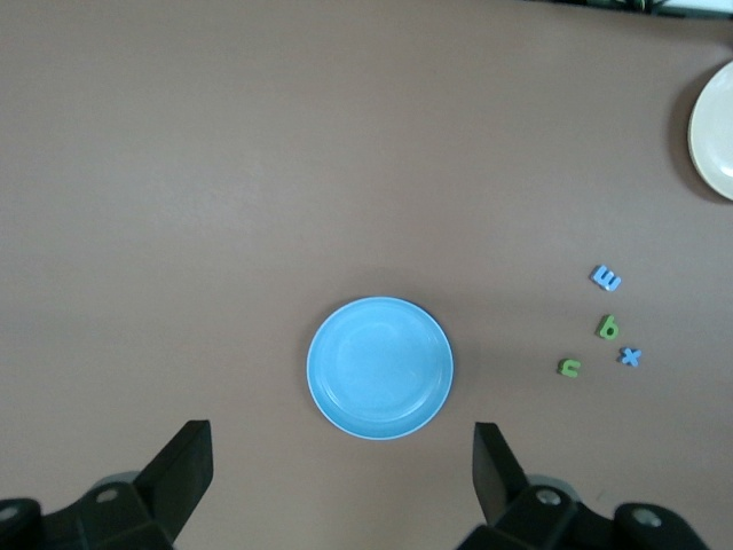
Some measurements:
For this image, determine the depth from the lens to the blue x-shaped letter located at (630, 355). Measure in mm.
I'd estimate 634 mm.

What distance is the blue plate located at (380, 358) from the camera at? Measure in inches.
It's about 25 in away.

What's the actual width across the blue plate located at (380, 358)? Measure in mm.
Close to 199 mm.

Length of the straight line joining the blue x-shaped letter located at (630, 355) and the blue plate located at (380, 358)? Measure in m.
They're about 0.36 m apart.

